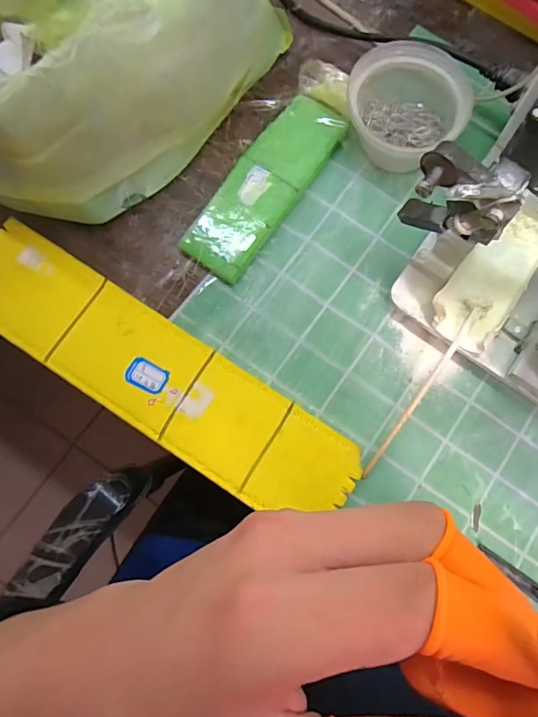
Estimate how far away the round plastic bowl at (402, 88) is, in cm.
37.3
